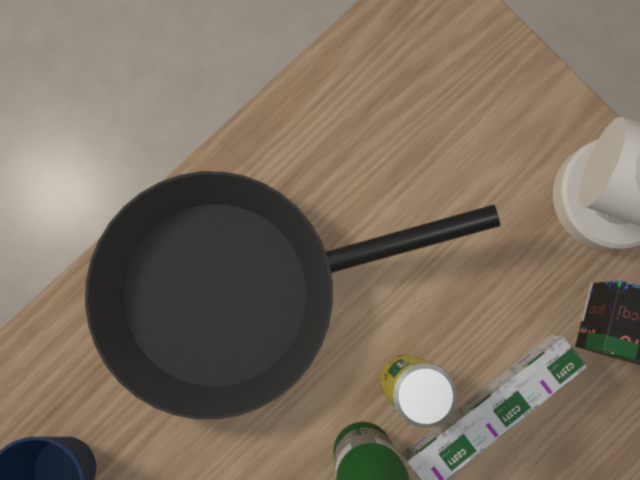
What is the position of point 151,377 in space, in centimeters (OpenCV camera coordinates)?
(-16.7, 13.6, 70.9)

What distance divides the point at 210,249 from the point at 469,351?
28.5cm

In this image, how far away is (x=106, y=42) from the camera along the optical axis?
146.4 centimetres

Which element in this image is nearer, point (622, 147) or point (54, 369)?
point (622, 147)

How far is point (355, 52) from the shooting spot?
76.1 centimetres

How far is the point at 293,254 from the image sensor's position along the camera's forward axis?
737mm

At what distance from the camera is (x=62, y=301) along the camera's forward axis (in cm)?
73.5

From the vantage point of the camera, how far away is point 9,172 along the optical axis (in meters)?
1.44

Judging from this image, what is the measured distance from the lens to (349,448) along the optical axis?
616mm

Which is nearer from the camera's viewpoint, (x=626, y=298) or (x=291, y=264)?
(x=626, y=298)

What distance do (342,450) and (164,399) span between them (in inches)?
7.18

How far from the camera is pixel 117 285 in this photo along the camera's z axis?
0.72 metres

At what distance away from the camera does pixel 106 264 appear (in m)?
0.71

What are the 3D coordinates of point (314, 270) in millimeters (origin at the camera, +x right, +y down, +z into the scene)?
(-5, 30, 715)

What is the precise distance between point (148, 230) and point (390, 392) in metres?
0.30

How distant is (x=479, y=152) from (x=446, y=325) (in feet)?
0.60
